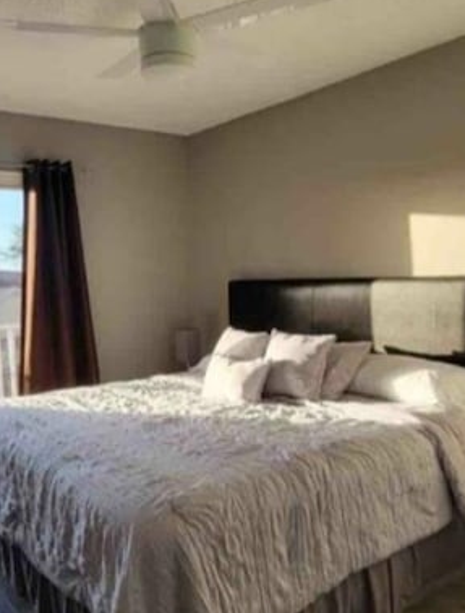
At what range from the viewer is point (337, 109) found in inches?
159

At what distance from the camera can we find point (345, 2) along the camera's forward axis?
281 centimetres

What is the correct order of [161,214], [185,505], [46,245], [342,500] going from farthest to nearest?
[161,214] → [46,245] → [342,500] → [185,505]

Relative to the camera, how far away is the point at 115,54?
3146mm

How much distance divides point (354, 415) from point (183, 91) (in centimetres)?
230

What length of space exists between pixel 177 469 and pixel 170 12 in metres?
1.59

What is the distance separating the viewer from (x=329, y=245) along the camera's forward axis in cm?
412

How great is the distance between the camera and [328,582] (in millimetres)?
2112

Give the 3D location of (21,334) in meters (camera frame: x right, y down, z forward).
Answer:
(-1.48, 0.21, 4.10)

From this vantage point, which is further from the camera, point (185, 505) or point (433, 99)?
point (433, 99)

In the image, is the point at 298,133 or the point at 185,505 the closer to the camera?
the point at 185,505

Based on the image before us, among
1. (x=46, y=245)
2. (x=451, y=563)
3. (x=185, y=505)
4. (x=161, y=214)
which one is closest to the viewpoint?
(x=185, y=505)

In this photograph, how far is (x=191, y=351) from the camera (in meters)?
4.97

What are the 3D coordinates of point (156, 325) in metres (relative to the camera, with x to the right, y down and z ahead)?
(-0.65, 0.17, 5.03)

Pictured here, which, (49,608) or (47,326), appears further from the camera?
(47,326)

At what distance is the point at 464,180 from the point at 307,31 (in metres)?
1.12

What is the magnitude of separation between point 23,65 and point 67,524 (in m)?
2.41

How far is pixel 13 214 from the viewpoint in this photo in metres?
4.23

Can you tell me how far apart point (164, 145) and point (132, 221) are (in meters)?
0.72

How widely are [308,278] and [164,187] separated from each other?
1.55 m

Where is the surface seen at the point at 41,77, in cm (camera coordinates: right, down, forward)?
(-109, -128, 343)

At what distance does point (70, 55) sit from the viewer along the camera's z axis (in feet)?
10.2

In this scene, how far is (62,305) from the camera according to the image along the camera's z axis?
4.22 meters
